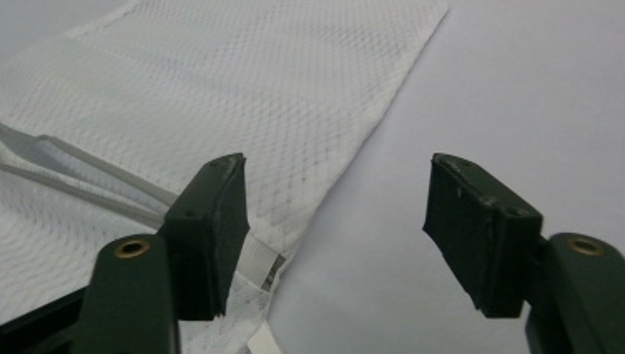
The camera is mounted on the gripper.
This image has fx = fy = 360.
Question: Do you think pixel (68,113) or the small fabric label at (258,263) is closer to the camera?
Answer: The small fabric label at (258,263).

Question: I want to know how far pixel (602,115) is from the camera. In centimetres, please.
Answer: 20.7 cm.

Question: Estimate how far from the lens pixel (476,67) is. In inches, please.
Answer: 9.9 in.

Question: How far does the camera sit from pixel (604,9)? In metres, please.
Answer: 0.290 m.

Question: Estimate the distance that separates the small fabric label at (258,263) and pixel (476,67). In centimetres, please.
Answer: 20.2 cm.

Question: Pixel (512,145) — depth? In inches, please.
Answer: 7.8 in.

